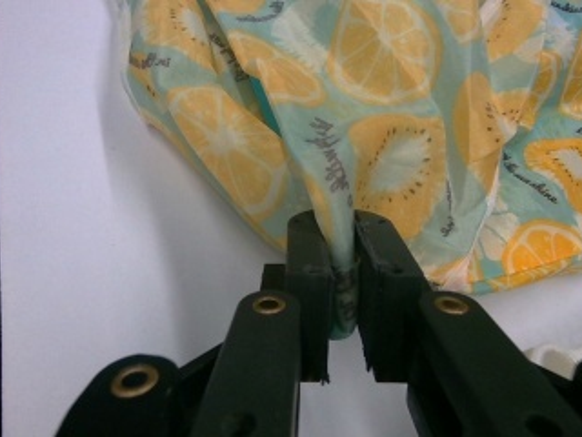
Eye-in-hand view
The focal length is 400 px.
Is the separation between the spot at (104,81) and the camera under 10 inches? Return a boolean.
true
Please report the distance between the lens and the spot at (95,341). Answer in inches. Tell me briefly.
From where the picture was taken, the spot at (95,341) is about 4.5 inches away.
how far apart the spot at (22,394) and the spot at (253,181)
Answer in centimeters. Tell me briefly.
The 3D distance between the spot at (22,394) and the spot at (253,181) comes to 8.2 centimeters.
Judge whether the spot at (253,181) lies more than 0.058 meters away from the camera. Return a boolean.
true
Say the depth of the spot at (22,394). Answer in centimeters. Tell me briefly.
The estimated depth of the spot at (22,394) from the camera is 10.4 centimeters.
